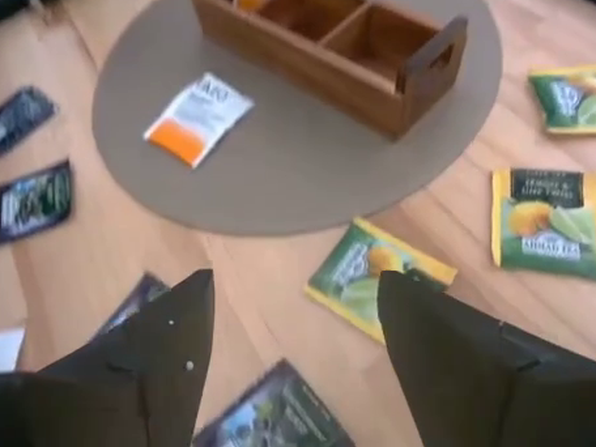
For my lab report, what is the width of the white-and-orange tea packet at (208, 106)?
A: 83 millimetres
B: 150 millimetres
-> A
